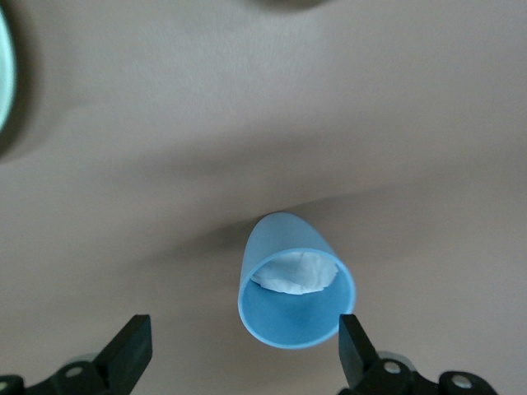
**Estimate the straight-line distance from the gripper tips to the cup.**
9.8 centimetres

